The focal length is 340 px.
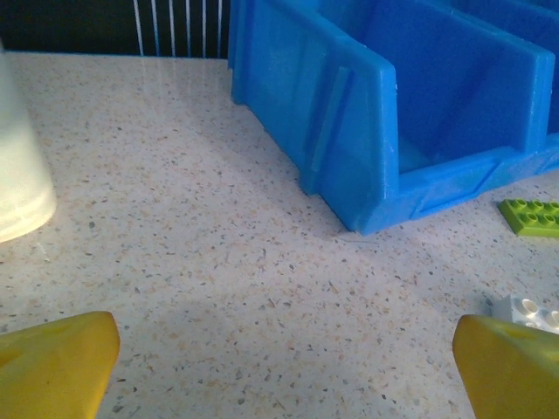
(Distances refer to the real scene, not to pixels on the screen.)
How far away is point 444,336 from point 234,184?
6.68 inches

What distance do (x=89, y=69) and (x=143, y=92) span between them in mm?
68

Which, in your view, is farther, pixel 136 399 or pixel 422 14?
pixel 422 14

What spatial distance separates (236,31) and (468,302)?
0.291 meters

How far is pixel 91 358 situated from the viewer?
0.269 feet

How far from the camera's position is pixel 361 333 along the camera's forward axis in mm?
188

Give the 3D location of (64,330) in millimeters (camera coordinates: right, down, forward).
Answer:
(-50, 28, 78)

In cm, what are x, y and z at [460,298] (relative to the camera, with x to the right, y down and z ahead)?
(11.6, 5.8, 21.6)

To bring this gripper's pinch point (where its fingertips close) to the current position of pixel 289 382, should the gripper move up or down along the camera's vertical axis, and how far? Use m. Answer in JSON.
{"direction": "down", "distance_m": 0.050}

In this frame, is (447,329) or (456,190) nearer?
(447,329)

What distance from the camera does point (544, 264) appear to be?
249 mm

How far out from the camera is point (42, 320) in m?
0.165

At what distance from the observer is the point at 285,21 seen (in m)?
0.232

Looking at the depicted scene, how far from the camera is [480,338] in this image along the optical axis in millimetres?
81

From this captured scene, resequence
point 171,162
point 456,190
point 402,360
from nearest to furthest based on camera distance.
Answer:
point 402,360 → point 456,190 → point 171,162

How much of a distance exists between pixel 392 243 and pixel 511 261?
0.298 ft

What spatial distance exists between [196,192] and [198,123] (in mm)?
89

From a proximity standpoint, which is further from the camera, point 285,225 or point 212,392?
point 285,225

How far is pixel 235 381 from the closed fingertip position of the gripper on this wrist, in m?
0.086

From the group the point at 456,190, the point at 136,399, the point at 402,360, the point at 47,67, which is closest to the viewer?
the point at 136,399

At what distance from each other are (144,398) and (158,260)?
7.4 cm

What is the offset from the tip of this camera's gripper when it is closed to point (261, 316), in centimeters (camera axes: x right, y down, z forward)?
(-1.1, 2.5, 9.3)

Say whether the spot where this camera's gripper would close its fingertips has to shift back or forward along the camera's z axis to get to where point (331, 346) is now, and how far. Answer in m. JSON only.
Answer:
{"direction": "forward", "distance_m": 0.087}

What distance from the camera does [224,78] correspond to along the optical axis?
0.370 metres

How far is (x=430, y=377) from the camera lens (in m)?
0.177

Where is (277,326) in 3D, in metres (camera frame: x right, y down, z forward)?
(-0.001, 0.063, 0.183)

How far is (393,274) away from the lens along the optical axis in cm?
22.0
